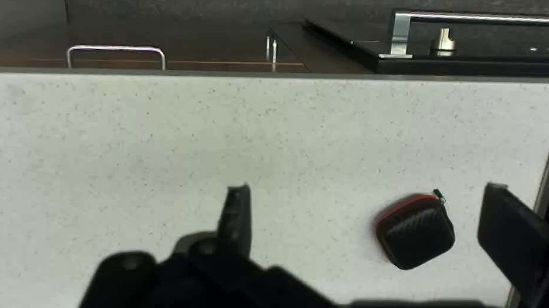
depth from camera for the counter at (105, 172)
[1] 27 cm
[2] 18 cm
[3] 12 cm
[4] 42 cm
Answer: 4
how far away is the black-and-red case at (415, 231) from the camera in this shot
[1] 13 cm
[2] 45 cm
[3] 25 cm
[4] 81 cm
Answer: 2
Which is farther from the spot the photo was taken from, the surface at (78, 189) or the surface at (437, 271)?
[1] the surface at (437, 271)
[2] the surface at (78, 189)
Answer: 1
